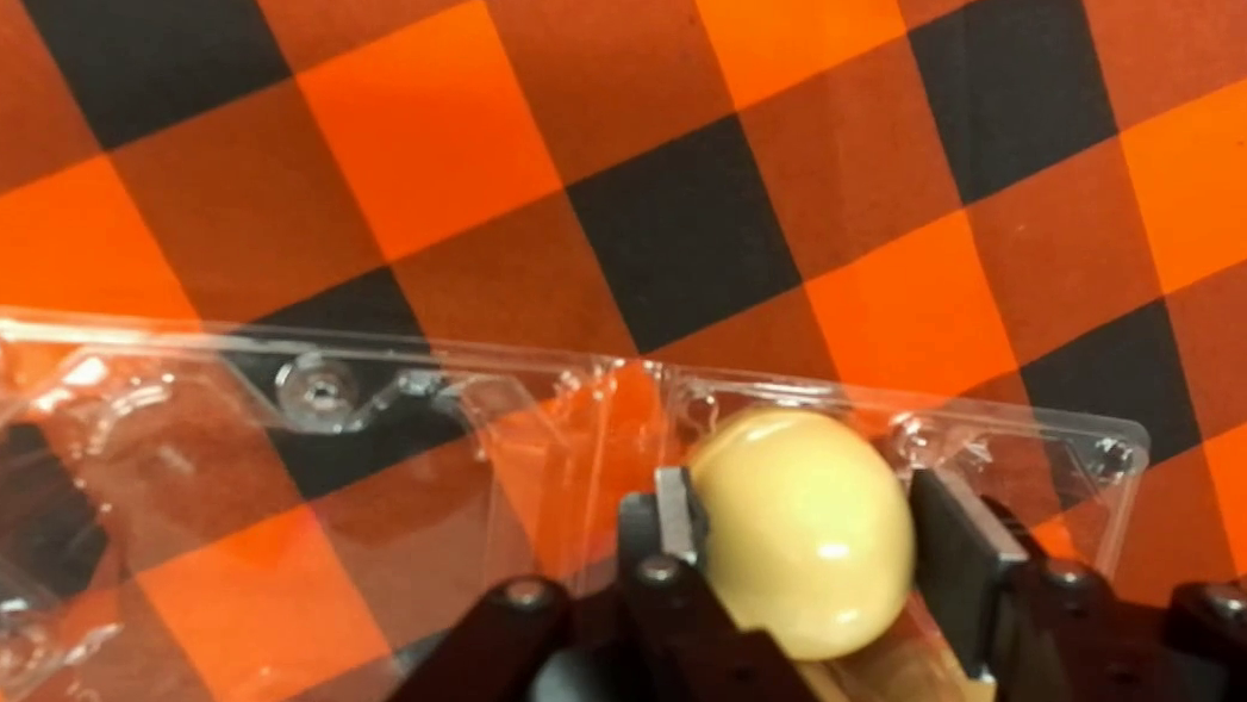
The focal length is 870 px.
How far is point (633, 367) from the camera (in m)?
0.196
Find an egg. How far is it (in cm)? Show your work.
Position in the image: (796, 483)
Opposite edges: (788, 409), (825, 658)
Size in the image = sqrt((825 - 788)**2 + (658 - 409)**2) = 252 px
True size ~ 4.6 cm
Depth = focal length * true size / size in the image = 870 * 4.6 / 252 = 15.9 cm
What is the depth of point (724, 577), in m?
0.155
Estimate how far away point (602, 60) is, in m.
0.182
